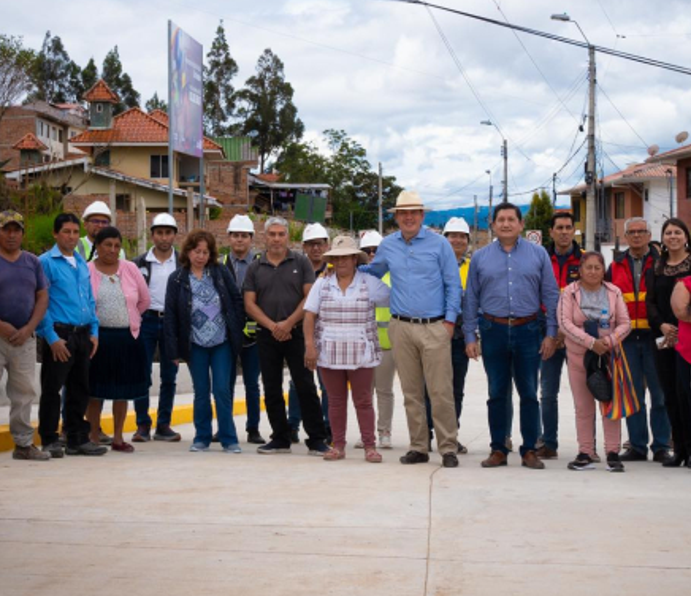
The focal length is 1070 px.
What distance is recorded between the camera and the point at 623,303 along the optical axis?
8.81 m

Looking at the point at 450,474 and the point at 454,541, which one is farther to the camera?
the point at 450,474

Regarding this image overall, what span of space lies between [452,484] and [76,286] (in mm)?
3498

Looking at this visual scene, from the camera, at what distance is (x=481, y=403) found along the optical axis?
15.6m

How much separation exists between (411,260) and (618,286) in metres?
1.93

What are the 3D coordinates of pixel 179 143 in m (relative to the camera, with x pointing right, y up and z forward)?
(-3.46, 3.24, 22.53)

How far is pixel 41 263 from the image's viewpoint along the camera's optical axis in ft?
28.6

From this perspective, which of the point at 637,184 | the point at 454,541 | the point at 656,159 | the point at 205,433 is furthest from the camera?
the point at 637,184

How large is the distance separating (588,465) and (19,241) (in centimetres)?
485

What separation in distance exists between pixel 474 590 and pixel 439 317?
13.1ft

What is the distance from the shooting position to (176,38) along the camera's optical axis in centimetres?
2151

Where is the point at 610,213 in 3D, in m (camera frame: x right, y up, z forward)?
(14.41, 4.59, 57.46)

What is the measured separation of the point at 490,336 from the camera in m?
8.79

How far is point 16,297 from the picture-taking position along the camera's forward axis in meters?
8.31

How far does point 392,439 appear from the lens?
35.5ft

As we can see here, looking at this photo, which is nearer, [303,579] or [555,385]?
[303,579]

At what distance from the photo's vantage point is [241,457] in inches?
355

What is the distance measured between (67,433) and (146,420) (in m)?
1.34

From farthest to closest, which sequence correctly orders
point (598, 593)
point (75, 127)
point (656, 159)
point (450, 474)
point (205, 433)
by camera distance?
1. point (75, 127)
2. point (656, 159)
3. point (205, 433)
4. point (450, 474)
5. point (598, 593)

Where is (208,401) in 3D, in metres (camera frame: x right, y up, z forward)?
(-1.19, -0.90, 9.54)

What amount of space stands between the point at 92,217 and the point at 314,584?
18.6 feet

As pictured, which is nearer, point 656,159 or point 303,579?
point 303,579

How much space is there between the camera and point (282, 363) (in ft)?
31.5
